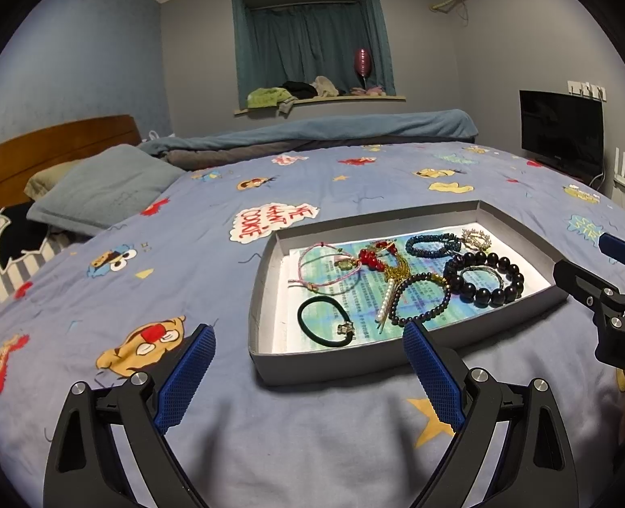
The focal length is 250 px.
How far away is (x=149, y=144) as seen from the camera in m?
1.07

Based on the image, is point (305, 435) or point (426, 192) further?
point (426, 192)

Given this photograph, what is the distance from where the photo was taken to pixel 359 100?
199.7cm

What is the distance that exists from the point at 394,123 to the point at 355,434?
1.29 meters

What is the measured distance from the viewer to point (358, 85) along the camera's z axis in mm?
2387

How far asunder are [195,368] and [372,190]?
47.2 centimetres

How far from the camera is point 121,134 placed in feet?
3.64

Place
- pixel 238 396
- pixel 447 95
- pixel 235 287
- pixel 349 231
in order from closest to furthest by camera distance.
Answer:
pixel 238 396 → pixel 235 287 → pixel 349 231 → pixel 447 95

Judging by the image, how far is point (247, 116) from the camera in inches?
78.95

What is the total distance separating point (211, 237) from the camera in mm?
387

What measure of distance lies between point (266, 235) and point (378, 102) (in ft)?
7.49

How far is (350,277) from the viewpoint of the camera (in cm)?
25.1

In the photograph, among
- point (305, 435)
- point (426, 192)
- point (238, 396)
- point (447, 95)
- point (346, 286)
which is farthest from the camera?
point (447, 95)

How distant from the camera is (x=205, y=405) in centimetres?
13.3

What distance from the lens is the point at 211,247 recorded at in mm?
356

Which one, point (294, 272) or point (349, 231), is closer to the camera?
point (294, 272)

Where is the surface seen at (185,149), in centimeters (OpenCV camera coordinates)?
(-65.0, -53.8, 107.5)

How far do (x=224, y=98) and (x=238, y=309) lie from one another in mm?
2361

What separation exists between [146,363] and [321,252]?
0.740ft

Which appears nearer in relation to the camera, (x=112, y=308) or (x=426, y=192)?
(x=112, y=308)

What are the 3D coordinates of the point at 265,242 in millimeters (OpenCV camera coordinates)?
(-65, -16, 339)

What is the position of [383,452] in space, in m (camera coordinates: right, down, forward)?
(0.040, 0.111, 0.103)

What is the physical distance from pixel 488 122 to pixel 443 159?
5.494 ft
